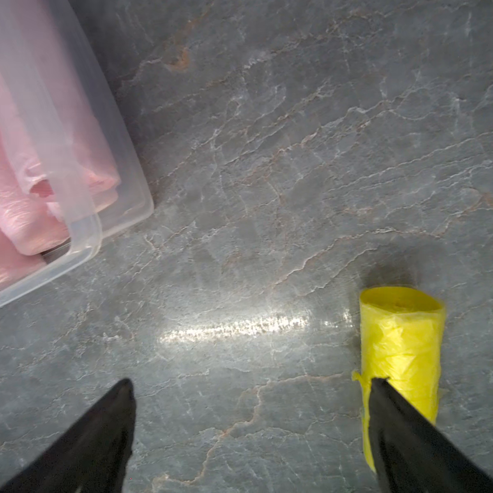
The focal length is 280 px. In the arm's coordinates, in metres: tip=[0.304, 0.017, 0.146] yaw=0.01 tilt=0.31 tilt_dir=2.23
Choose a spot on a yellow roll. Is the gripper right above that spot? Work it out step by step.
Yellow roll: pixel (404, 315)
Spot straight below the gripper: (281, 268)
Error right in the picture: about 0.077 m
Error up in the picture: about -0.008 m
Picture right, in the arm's axes = (cos(yaw), sin(yaw)) = (cos(0.01), sin(0.01)) = (1.000, 0.010)
Picture up, in the arm's axes = (-sin(yaw), cos(yaw)) = (-0.010, 1.000)
Move = error right * picture right + error up * picture up = 0.077 * (1.000, 0.010) + (-0.008) * (-0.010, 1.000) = (0.077, -0.007) m
Goal = tip + move = (0.304, 0.017) + (0.077, -0.007) = (0.381, 0.010) m
Length of the move = sqrt(0.077^2 + (-0.007)^2) = 0.077 m
Lined up (within 0.02 m)? 0.077 >= 0.02, so no
